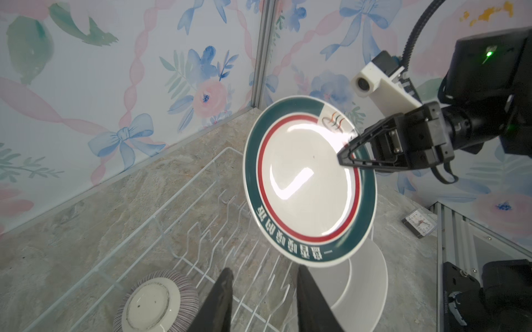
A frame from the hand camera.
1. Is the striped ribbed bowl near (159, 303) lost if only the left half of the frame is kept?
no
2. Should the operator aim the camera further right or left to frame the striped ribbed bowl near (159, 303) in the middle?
left
